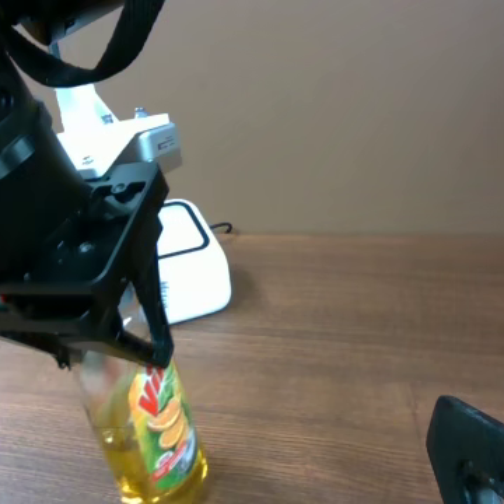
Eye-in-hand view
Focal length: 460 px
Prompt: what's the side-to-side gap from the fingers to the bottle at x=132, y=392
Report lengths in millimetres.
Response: 40 mm left

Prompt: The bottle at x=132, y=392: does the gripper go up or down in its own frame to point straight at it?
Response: down

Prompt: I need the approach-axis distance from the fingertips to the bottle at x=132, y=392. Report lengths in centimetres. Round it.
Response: 11 cm

